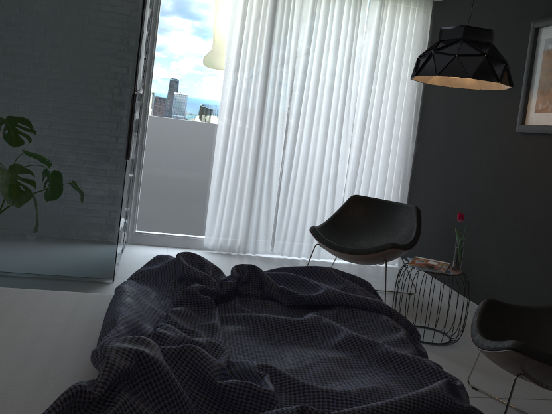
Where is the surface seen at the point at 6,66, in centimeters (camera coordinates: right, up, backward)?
(-169, 89, -366)

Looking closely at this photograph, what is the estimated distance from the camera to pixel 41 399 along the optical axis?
1478mm

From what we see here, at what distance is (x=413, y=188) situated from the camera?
5385mm

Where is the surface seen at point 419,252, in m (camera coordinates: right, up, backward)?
(1.26, -0.40, -5.16)

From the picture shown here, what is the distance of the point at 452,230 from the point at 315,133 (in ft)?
4.85

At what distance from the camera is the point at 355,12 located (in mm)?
5089

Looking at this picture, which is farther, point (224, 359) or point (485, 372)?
point (485, 372)

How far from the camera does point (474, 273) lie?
426 centimetres

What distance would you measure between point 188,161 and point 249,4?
147cm

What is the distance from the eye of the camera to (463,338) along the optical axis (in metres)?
3.74

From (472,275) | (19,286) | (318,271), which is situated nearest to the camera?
(318,271)

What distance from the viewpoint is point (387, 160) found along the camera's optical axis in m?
5.36

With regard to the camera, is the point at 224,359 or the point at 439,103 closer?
the point at 224,359

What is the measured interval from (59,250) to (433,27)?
3.70 meters

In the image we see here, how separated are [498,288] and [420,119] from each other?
1972 mm

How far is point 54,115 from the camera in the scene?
3756 millimetres

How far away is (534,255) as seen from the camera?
3.59 m

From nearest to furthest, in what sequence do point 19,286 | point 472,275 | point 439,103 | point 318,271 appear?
1. point 318,271
2. point 19,286
3. point 472,275
4. point 439,103

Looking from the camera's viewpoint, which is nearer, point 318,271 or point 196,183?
point 318,271

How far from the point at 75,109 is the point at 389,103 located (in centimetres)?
285

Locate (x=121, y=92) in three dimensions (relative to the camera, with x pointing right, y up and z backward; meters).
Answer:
(-1.01, 0.75, -3.81)

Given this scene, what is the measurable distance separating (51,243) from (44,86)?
1014mm

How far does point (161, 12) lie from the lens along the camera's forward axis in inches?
195
